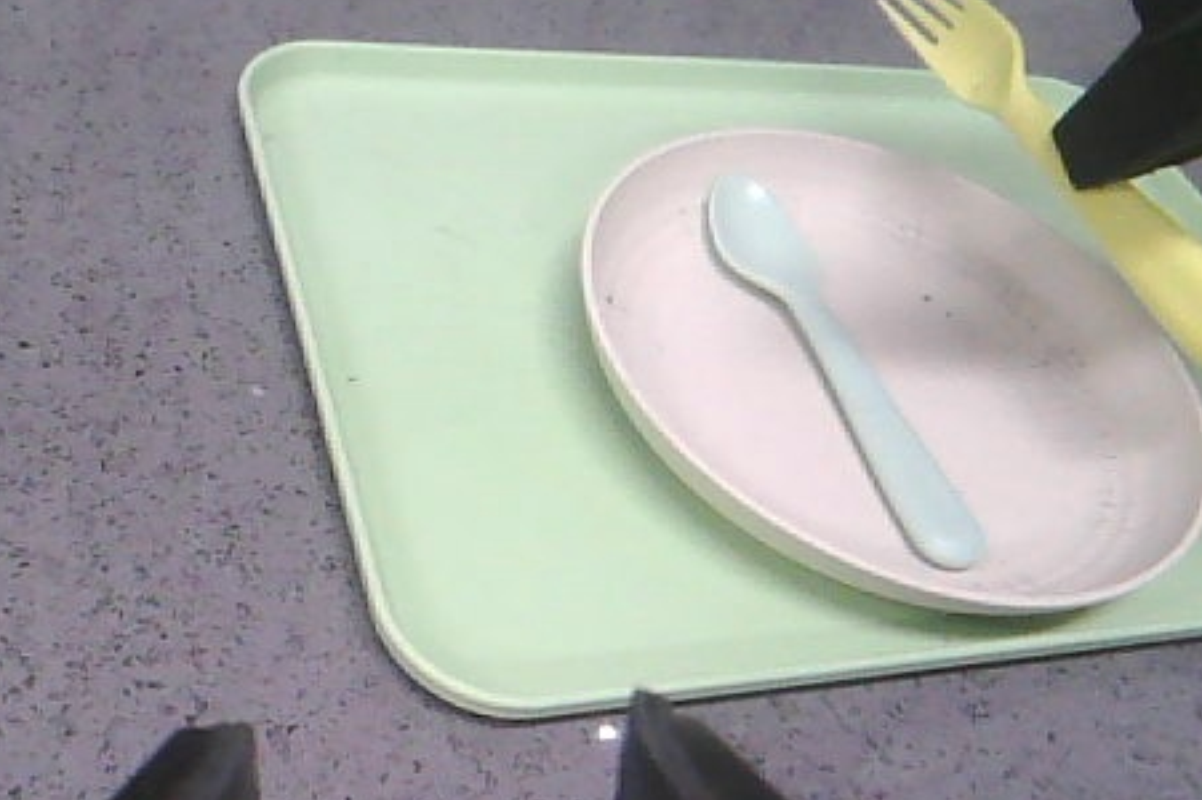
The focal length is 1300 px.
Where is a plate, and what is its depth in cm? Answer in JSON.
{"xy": [1016, 353], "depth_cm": 44.8}
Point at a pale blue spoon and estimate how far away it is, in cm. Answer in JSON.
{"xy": [758, 238], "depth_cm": 44.4}
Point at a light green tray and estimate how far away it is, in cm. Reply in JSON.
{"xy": [545, 566], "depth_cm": 34.9}
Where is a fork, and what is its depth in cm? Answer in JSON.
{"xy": [958, 33], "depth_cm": 40.9}
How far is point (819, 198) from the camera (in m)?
0.467
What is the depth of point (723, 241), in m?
0.441
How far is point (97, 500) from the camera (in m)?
0.332
